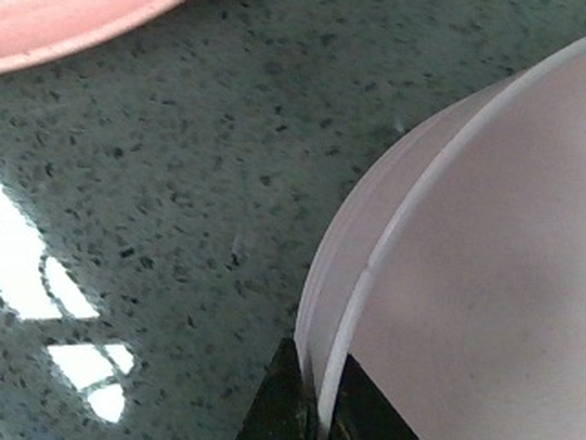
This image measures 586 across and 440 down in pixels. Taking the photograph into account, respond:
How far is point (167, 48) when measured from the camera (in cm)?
16.7

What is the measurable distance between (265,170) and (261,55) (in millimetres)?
27

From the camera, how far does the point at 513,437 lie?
156 mm

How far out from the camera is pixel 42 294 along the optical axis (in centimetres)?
16.4

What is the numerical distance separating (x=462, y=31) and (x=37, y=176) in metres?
0.106

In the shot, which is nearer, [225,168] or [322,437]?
[322,437]

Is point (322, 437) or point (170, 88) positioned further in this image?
point (170, 88)

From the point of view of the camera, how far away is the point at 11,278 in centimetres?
16.3

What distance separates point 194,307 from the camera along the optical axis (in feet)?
0.554

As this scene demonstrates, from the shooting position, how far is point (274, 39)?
170mm

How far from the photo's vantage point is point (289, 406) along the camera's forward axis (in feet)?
0.279

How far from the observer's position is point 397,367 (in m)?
0.148

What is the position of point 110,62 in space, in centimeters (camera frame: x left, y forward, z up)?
(4.2, 16.5, 3.7)

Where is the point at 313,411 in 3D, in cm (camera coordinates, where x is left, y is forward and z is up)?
(-0.2, 8.7, -2.3)

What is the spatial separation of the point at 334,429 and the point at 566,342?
9.1 cm

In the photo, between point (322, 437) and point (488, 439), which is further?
point (488, 439)

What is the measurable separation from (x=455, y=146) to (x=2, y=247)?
116mm

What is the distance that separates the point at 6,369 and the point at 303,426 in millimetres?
106

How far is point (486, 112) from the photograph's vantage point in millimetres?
87

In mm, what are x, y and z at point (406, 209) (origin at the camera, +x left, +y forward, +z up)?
(-13, 84, 1)

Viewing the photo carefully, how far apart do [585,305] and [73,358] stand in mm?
113
